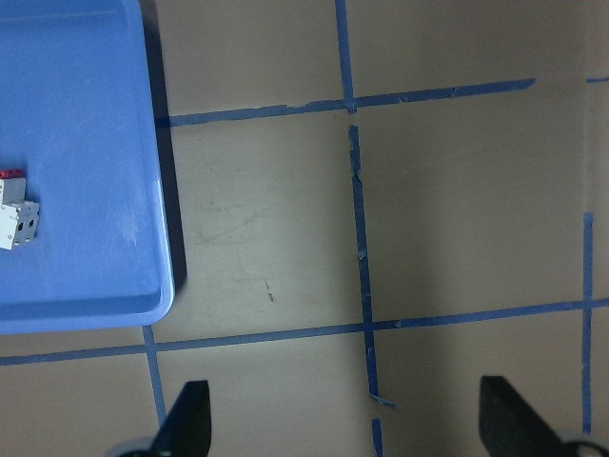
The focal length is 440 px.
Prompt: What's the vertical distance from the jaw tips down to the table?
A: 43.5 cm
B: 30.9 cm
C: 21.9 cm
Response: B

